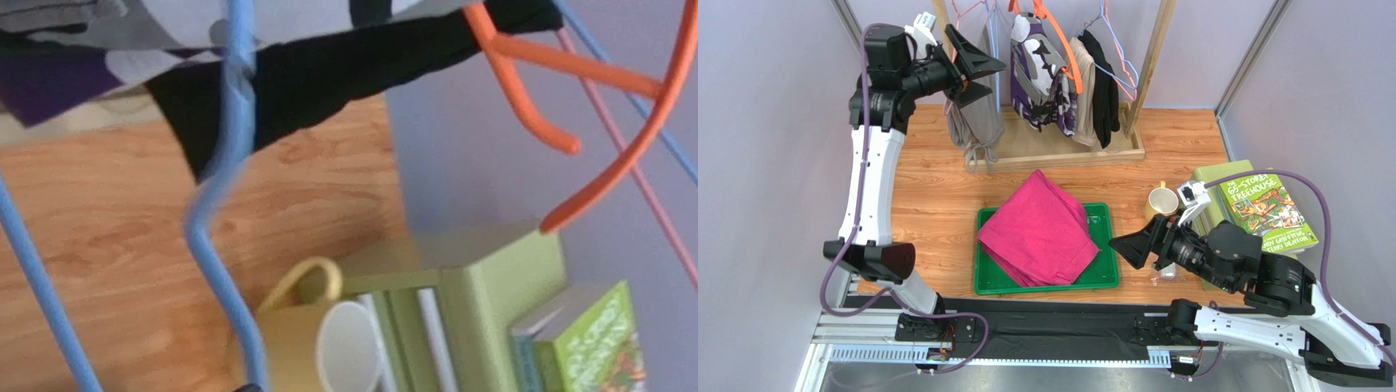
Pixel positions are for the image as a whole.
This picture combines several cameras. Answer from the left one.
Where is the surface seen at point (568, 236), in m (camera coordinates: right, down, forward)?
(0.232, 0.042, 0.899)

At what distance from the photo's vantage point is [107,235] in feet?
2.134

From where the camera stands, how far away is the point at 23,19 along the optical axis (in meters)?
0.304

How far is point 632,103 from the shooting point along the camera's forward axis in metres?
0.845

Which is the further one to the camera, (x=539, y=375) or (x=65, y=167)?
(x=539, y=375)

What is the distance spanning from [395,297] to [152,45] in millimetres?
467

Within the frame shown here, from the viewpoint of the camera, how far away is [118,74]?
14.54 inches

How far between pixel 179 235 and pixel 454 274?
21.3cm

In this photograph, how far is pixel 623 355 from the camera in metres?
0.755

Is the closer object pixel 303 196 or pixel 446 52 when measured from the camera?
pixel 446 52

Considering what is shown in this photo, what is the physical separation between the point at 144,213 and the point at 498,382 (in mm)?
303

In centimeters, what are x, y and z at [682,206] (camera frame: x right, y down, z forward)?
(33.1, 0.8, 82.5)

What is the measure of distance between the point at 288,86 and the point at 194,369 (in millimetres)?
317

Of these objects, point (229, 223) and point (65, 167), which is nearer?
point (65, 167)

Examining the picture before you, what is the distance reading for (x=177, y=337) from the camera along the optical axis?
2.237ft

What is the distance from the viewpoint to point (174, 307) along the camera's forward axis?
68.4cm

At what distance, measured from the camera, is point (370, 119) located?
3.056ft

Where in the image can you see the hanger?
(242, 2)
